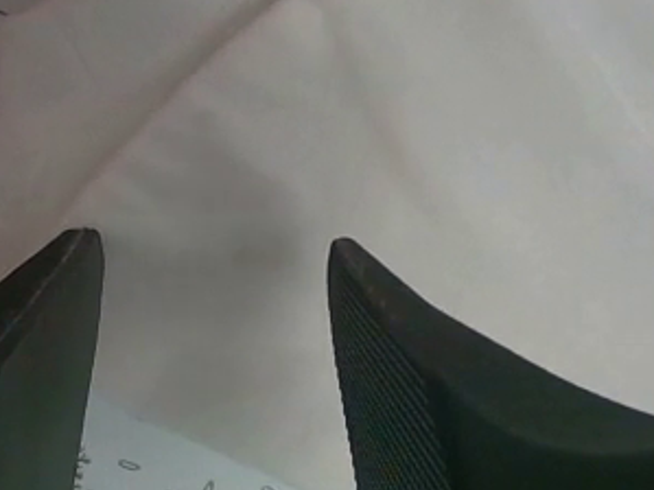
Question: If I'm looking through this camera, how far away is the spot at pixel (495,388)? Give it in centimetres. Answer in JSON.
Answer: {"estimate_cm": 8.7}

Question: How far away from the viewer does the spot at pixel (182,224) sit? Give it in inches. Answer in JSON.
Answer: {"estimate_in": 6.6}

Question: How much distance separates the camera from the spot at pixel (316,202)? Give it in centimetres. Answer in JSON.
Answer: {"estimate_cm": 17.2}

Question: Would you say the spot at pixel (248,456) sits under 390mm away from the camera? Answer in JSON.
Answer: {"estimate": true}

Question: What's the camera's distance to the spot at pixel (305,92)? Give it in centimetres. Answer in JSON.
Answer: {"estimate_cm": 16.3}

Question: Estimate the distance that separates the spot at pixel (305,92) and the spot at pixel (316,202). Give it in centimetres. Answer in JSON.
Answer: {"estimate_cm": 2.2}

